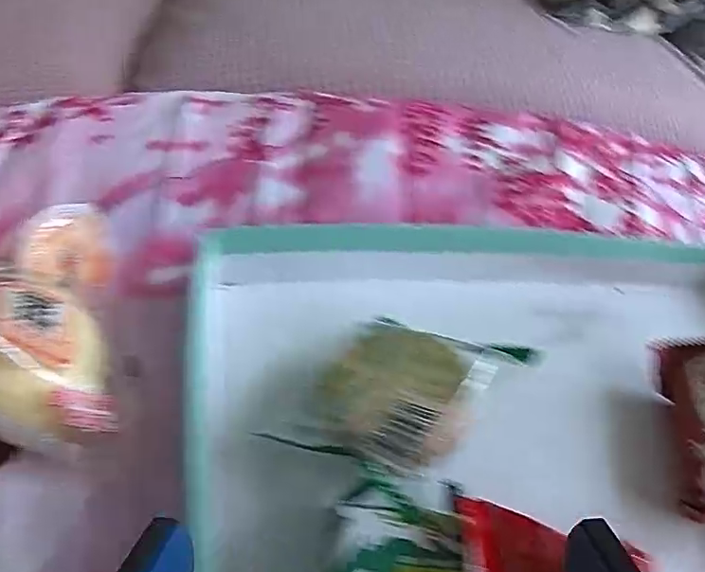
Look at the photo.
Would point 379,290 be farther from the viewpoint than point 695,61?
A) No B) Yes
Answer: A
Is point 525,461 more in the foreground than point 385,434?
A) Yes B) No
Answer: B
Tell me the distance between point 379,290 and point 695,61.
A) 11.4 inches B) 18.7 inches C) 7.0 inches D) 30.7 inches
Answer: B
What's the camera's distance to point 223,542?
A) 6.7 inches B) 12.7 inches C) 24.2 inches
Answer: A
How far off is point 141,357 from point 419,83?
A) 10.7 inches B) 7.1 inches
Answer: A
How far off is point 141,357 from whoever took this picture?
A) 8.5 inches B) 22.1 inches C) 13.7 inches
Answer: A
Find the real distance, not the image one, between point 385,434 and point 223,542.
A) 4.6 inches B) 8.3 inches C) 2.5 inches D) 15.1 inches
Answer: C
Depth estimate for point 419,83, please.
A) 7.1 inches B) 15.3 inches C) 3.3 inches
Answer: B
